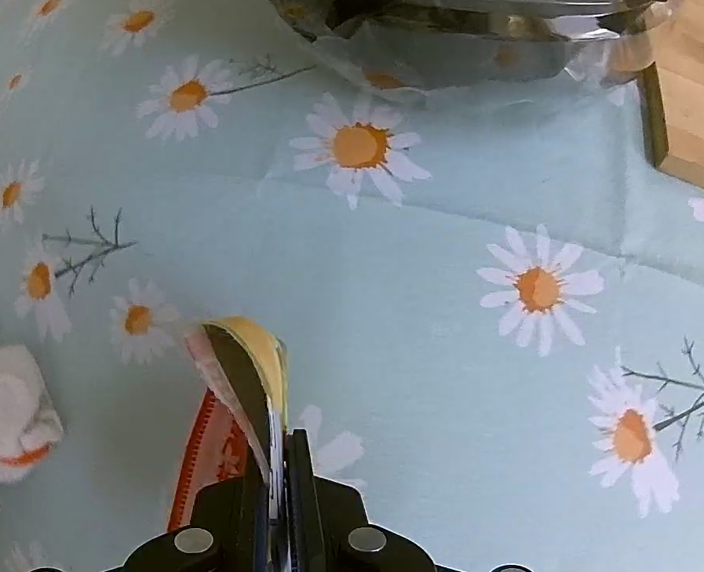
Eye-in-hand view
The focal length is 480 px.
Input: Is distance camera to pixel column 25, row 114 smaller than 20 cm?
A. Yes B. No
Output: B
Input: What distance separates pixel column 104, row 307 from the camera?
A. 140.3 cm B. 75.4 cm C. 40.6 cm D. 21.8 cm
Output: D
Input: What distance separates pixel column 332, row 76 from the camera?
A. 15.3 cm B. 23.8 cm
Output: B
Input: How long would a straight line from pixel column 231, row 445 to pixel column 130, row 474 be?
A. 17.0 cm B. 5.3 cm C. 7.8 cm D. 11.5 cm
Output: D
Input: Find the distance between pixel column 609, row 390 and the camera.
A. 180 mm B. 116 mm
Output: A
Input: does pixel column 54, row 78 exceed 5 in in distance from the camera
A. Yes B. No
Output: A
